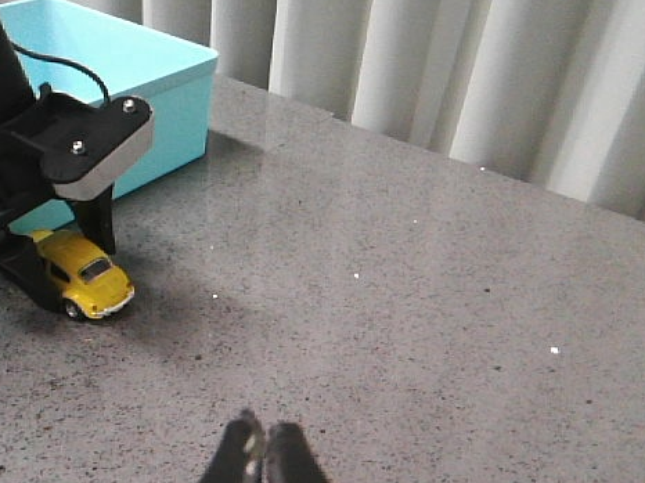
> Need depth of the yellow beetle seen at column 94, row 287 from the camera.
45.6 centimetres
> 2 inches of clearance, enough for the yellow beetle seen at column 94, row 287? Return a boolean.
true
